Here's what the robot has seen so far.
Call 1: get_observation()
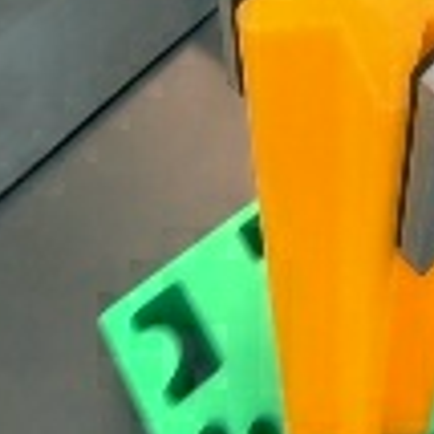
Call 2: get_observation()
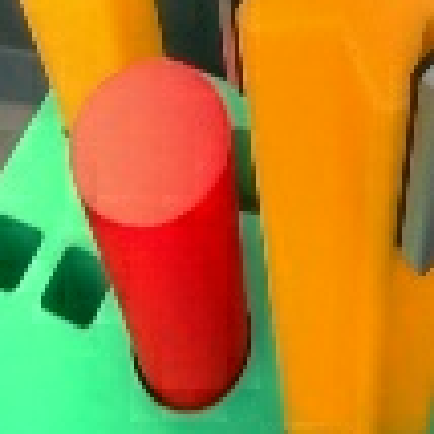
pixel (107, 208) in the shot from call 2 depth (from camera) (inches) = 7.5
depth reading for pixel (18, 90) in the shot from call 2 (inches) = 16.8
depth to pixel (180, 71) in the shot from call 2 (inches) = 8.3
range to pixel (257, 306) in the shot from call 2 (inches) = 11.2
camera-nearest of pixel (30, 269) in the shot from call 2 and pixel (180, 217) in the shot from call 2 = pixel (180, 217) in the shot from call 2
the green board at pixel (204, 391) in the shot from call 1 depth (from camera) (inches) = 16.1
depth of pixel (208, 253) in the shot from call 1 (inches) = 17.9
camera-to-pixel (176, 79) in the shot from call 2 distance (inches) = 8.3
